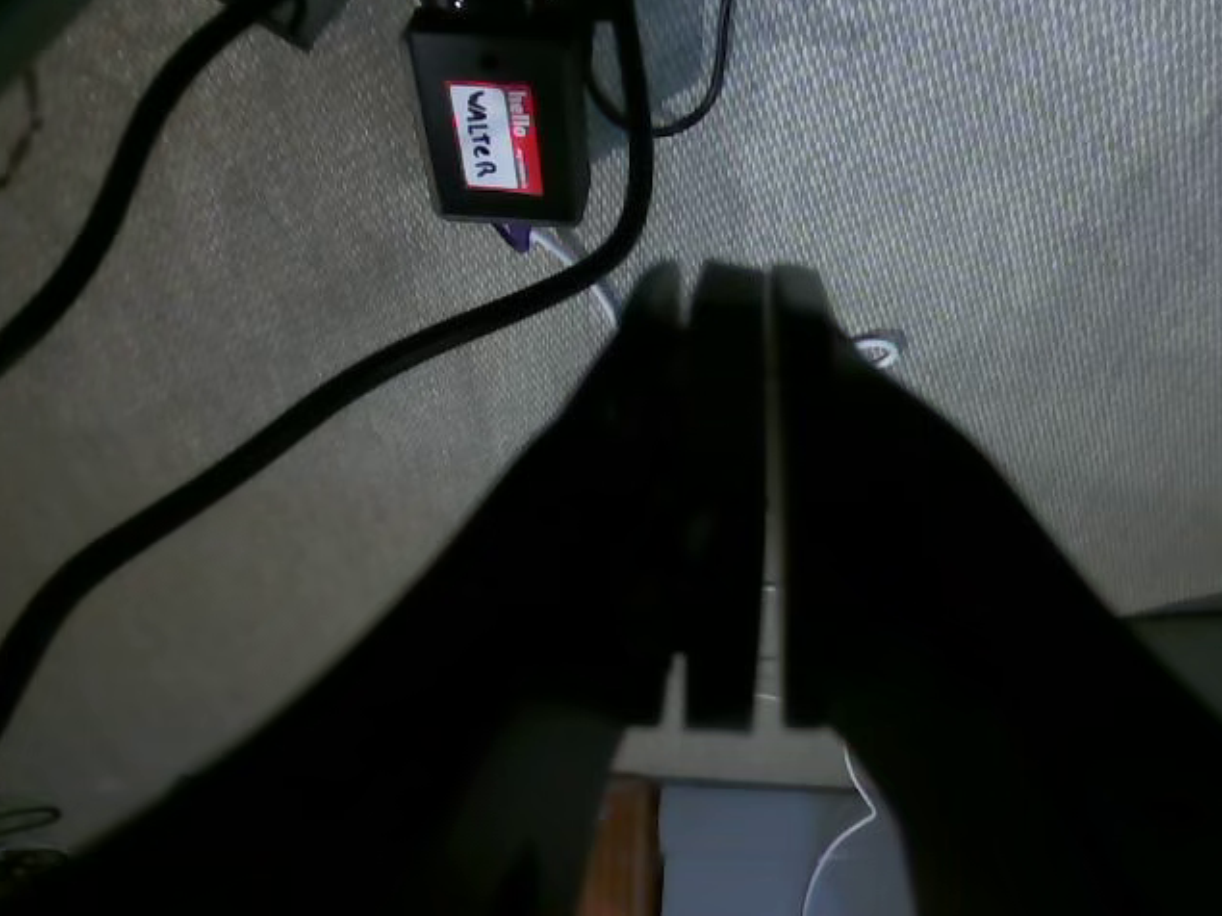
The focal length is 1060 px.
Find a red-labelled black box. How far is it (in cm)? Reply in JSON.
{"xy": [493, 139], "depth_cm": 62.9}
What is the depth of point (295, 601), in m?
1.173
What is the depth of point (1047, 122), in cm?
70.7
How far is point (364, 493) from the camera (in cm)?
103.7
